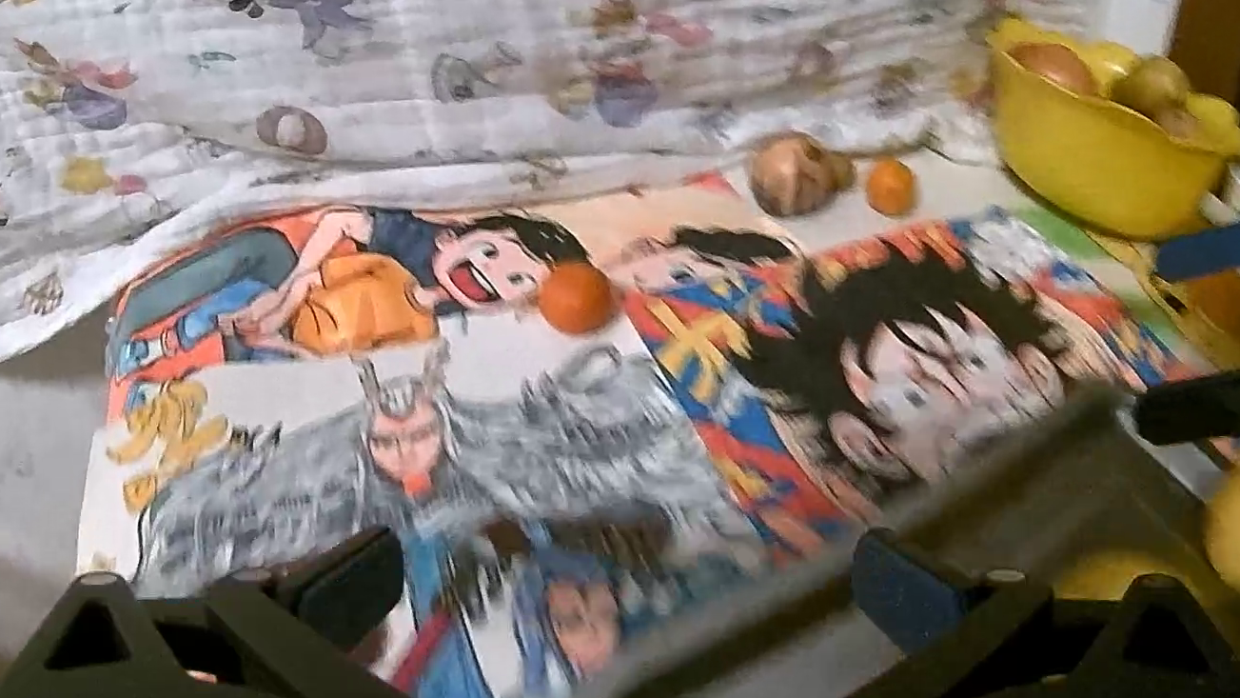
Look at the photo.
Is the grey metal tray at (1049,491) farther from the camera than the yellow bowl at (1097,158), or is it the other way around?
yellow bowl

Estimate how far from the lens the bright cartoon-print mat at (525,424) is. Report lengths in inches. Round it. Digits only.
11

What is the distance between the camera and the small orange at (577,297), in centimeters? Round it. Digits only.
31

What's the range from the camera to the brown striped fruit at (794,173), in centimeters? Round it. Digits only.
38

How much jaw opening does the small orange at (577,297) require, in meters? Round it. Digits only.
0.04

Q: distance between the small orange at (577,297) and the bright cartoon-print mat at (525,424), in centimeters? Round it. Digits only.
6

